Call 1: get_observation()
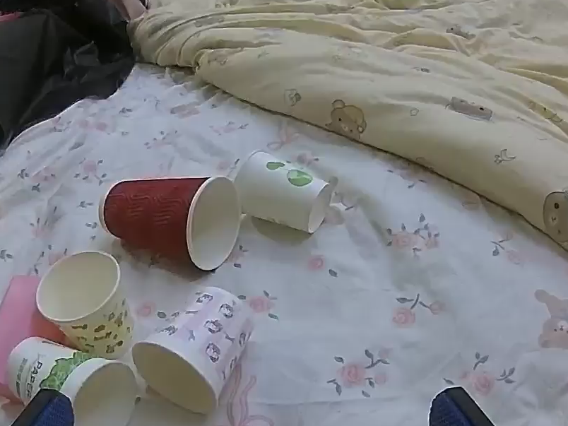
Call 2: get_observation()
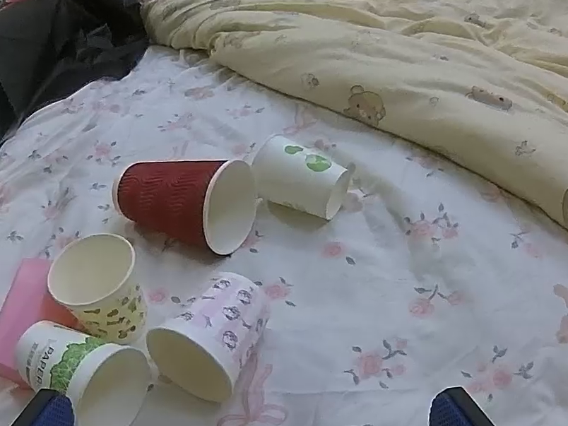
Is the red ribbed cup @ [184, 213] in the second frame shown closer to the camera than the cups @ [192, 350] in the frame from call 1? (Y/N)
N
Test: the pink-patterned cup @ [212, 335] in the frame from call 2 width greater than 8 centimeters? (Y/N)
N
